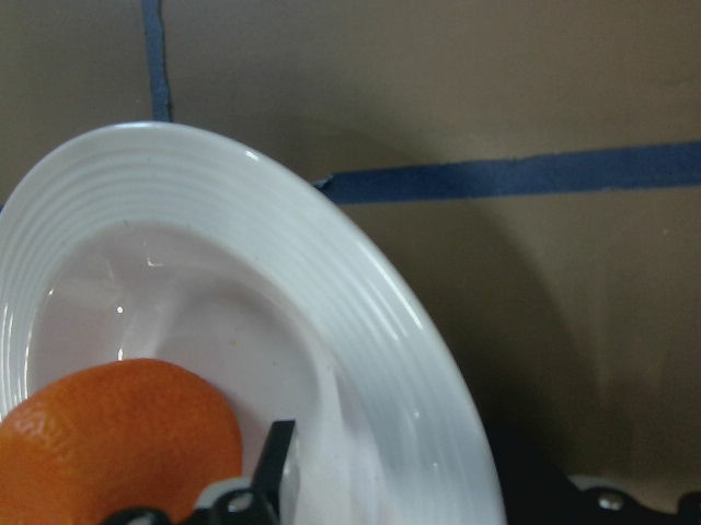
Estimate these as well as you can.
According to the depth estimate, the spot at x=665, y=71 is 11.3 cm from the camera.
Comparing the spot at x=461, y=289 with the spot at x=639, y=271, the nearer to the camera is the spot at x=639, y=271.
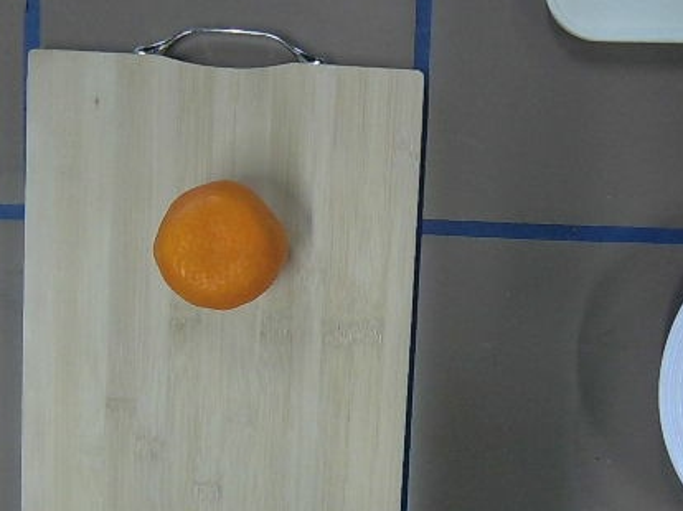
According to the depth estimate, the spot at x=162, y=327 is 49.3 cm from the camera.
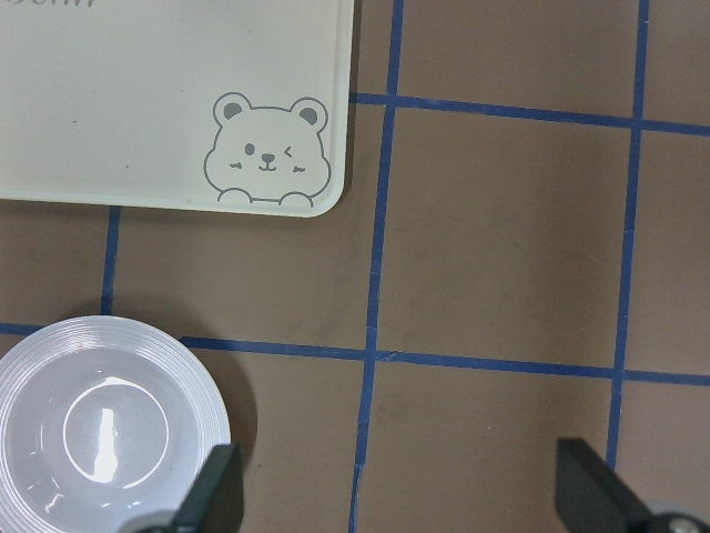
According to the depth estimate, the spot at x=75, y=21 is 47.1 cm from the camera.
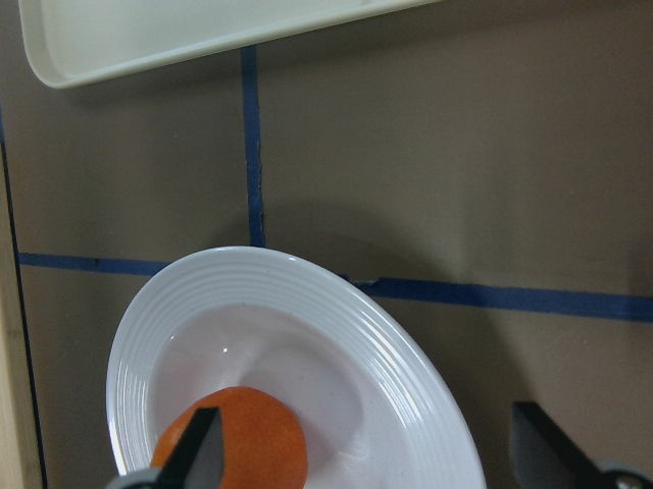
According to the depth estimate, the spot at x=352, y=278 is 23.6 cm from the camera.
